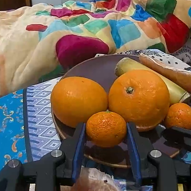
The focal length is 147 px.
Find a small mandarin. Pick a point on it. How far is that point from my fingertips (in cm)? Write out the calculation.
Where the fingertips would meet: at (106, 127), depth ≈ 13.1 cm
Small mandarin: at (106, 131), depth ≈ 10.4 cm
Forward = object depth − fingertip depth = 10.4 − 13.1 = -2.7 cm
Right of the fingertips ≈ 0.0 cm
Down from the fingertips ≈ -0.4 cm
Total distance = √(forward² + right² + down²) = √((-2.7)² + 0.0² + (-0.4)²) = 2.7 cm
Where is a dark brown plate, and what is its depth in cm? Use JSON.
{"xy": [96, 68], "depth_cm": 23.7}
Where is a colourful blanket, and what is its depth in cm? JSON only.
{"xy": [58, 35], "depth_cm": 36.3}
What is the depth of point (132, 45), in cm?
47.1
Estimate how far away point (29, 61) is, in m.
0.350
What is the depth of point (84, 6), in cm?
83.1
